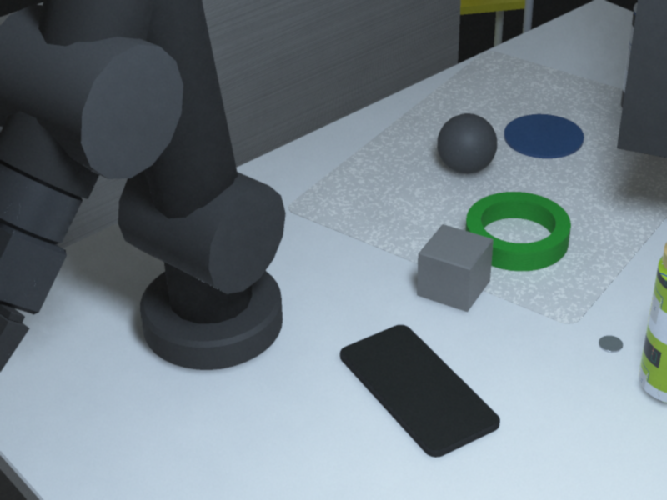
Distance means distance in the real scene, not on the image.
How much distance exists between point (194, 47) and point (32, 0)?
317.3 centimetres

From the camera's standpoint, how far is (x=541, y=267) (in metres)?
1.212

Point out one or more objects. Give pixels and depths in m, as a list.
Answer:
- coaster (544, 136): 1.404 m

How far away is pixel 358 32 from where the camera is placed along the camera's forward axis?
5.956ft

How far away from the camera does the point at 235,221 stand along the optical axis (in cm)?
102.6

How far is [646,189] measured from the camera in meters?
1.320

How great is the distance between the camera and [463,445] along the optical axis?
1021 millimetres

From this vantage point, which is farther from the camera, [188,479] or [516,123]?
[516,123]

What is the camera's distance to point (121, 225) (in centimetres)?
107.3

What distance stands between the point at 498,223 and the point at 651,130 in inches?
8.43

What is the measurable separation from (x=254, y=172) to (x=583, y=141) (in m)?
0.380

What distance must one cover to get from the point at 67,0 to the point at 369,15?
1.017 meters

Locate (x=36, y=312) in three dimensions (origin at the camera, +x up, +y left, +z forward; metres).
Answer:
(-0.045, 0.218, 0.886)

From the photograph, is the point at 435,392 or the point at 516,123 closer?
the point at 435,392

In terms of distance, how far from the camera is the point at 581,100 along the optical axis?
147.5cm

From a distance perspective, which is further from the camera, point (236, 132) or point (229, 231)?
point (236, 132)

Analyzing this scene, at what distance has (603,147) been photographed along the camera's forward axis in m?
1.390

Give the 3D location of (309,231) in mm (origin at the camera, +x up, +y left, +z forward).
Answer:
(20, 25, 1273)
